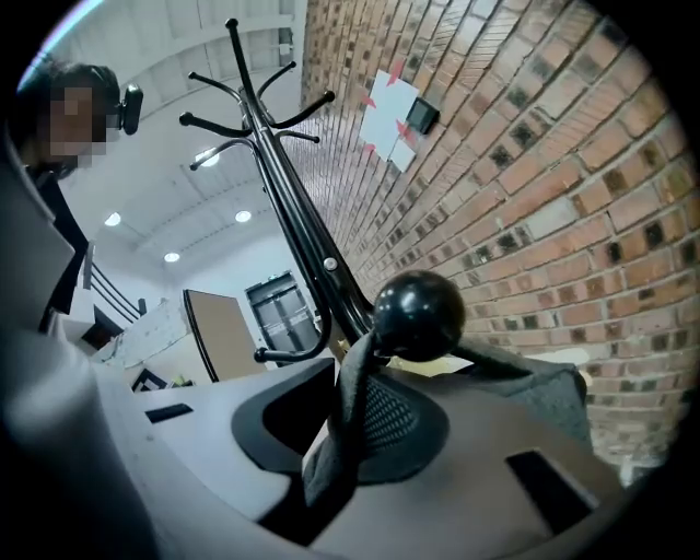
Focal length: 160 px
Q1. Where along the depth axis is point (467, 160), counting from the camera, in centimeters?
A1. Roughly 32.0 cm from the viewpoint.

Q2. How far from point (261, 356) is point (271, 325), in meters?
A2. They're about 5.324 m apart.

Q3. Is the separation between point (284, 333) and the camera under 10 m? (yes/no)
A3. yes

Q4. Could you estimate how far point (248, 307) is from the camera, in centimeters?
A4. Approximately 467.3 cm.

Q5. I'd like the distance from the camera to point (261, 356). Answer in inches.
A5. 7.3 in.

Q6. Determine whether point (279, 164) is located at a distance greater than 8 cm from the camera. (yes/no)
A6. yes

